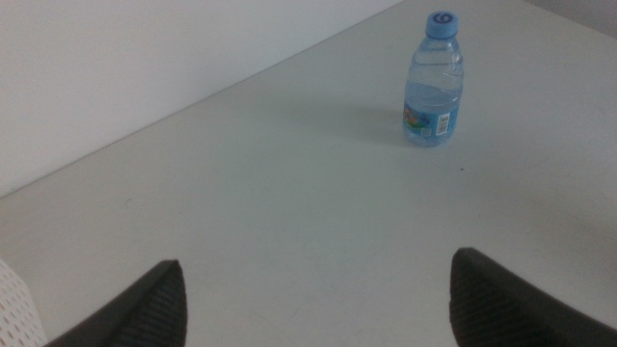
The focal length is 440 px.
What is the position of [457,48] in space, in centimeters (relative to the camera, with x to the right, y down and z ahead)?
(15.4, -13.6, 46.9)

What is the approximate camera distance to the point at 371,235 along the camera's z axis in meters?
0.472

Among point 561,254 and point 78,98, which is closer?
point 561,254

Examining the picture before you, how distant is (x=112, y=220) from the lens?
0.522 m

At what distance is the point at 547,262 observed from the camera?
43.3 cm

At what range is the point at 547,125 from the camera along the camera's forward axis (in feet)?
1.825

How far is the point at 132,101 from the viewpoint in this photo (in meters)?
0.593

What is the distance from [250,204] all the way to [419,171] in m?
0.207

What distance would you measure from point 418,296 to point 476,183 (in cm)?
16.1

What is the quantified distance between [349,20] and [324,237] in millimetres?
422

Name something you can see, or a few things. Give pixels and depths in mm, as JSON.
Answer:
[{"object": "dustbin", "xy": [15, 308], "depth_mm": 403}]

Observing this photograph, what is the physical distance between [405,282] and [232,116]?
34.2 cm

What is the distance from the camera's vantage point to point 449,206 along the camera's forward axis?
1.600ft

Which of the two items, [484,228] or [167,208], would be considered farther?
[167,208]

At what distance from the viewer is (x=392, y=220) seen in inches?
19.02

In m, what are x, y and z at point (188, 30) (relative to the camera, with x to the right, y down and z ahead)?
(-0.164, -0.190, 0.575)

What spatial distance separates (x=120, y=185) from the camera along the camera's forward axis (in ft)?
1.836

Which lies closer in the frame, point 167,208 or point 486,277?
point 486,277
